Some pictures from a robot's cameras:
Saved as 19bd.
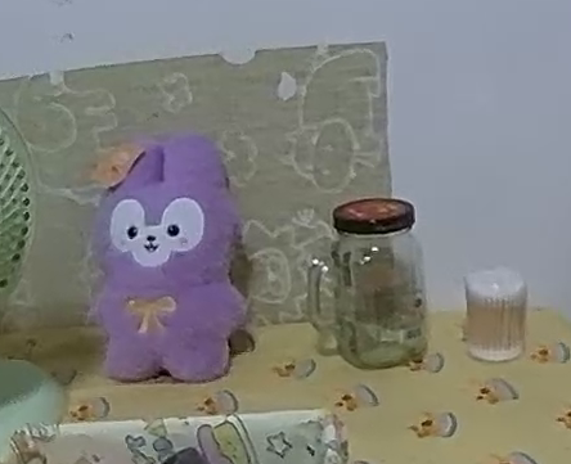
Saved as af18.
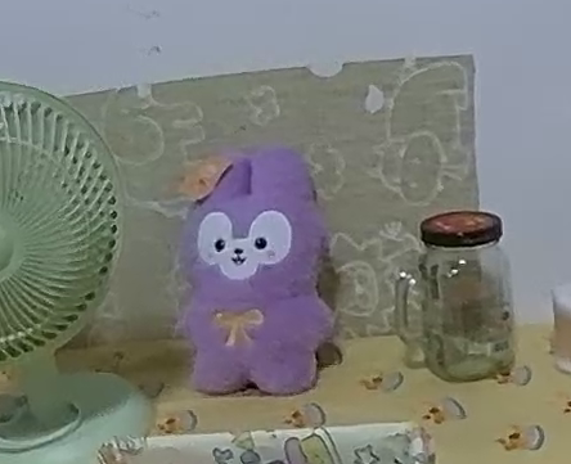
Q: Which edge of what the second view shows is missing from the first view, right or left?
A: left
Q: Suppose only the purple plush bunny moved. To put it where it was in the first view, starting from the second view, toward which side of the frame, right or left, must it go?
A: left
